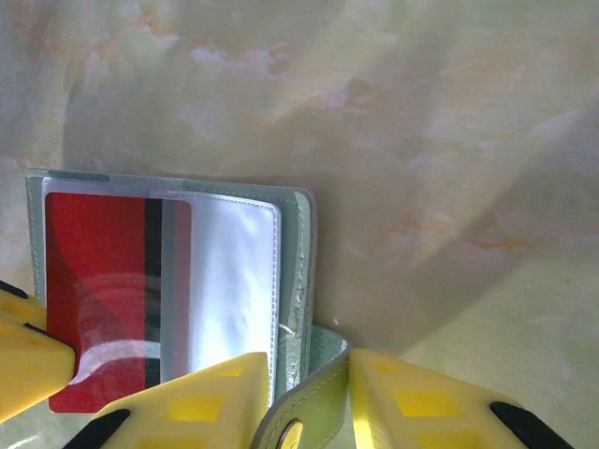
Prompt: Looking at this photo, is the holder near column 302, row 243 or the spot at pixel column 87, row 63 farther from where the picture was taken?
Response: the spot at pixel column 87, row 63

Prompt: How far into the scene is the spot at pixel column 367, row 108, counting from the camera?
Response: approximately 9.9cm

Prompt: How much extra distance from the camera does the spot at pixel column 152, row 92 have compared with the spot at pixel column 317, row 300?
Response: approximately 3.0cm

Prompt: Do you think the spot at pixel column 511, row 66 or the spot at pixel column 51, row 122 is closer to the camera?
Response: the spot at pixel column 511, row 66

Prompt: What's the distance from my viewpoint to the spot at pixel column 359, row 181?
Response: approximately 10.2cm

Prompt: For the log: distance between the spot at pixel column 51, row 122 and the holder near column 302, row 243?
Response: approximately 15.5cm

Prompt: Tell me the distance between the spot at pixel column 511, row 66 and the spot at pixel column 367, row 108.
Response: approximately 3.5cm

